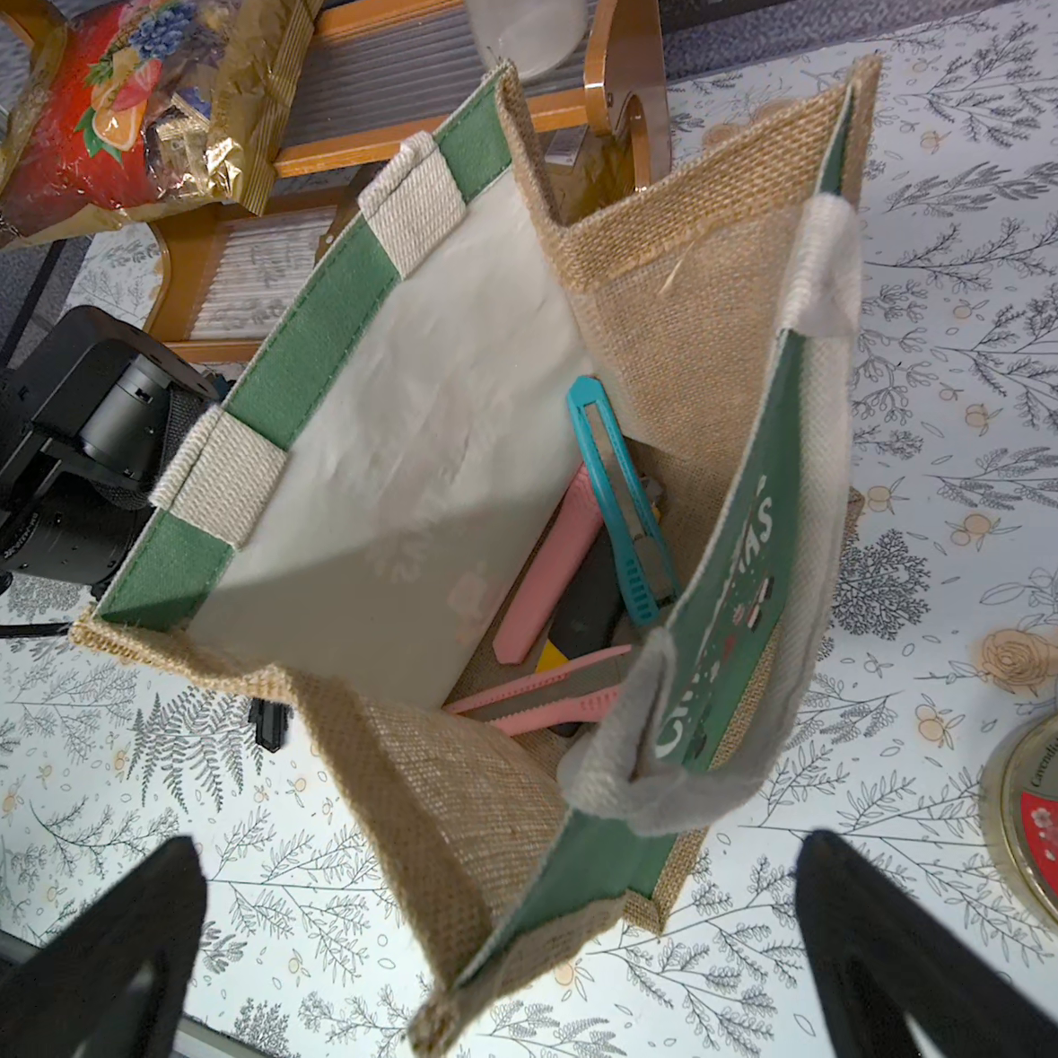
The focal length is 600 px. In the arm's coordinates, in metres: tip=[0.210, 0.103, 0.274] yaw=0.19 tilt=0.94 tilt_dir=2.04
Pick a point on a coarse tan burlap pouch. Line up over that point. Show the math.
Coarse tan burlap pouch: at (676, 289)
Spot straight below the gripper: (549, 857)
Error right in the picture ≈ 0.040 m
Error up in the picture ≈ 0.177 m
Picture right, in the arm's axes = (cos(yaw), sin(yaw)) = (cos(0.19), sin(0.19)) = (0.982, 0.189)
Picture up, in the arm's axes = (-sin(yaw), cos(yaw)) = (-0.189, 0.982)
Move = error right × picture right + error up × picture up = 0.040 × (0.982, 0.189) + 0.177 × (-0.189, 0.982) = (0.006, 0.181) m
Target = tip + move = (0.210, 0.103) + (0.006, 0.181) = (0.216, 0.284) m
Distance to move = √(0.006² + 0.181²) = 0.181 m
Lined up to begin with (within 0.02 m)? 0.181 ≥ 0.02, so no
